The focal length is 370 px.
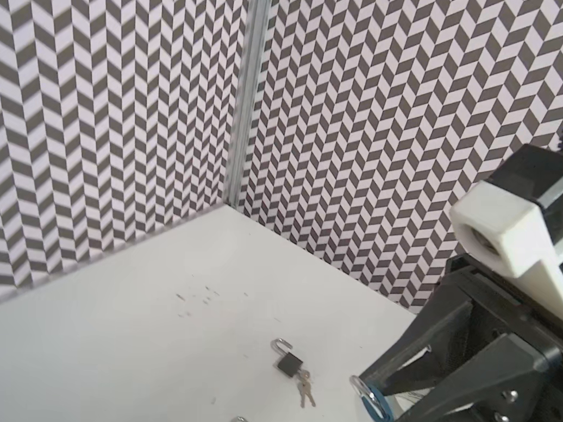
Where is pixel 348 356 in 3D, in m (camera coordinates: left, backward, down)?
(-0.110, -0.584, 0.226)

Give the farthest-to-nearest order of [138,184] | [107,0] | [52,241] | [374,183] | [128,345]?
[374,183] > [138,184] > [52,241] > [107,0] > [128,345]

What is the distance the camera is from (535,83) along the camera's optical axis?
1.967 feet

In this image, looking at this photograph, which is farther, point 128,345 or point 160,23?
point 160,23

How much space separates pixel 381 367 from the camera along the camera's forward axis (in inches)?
7.56

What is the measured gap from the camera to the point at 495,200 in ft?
0.49

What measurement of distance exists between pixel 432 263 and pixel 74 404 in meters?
0.67

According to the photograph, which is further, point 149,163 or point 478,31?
point 149,163

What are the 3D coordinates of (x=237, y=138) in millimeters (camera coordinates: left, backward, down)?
(103, -905, -158)

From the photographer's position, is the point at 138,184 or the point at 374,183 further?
the point at 374,183

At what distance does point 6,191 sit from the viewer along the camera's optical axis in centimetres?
51.6

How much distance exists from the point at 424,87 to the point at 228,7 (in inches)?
15.83

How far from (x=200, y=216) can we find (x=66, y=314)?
369mm

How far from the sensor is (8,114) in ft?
1.60

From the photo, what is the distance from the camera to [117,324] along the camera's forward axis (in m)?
0.53

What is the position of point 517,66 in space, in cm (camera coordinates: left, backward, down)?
(-37.7, -60.5, -21.4)

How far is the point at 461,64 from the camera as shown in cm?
64.4

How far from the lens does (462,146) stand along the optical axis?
0.67 metres

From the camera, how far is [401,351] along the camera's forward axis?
0.19 meters

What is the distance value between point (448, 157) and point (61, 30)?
0.65 m

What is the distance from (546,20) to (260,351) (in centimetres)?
63.9

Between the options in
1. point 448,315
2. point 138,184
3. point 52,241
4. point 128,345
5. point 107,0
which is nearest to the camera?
point 448,315

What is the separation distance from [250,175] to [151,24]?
15.77 inches
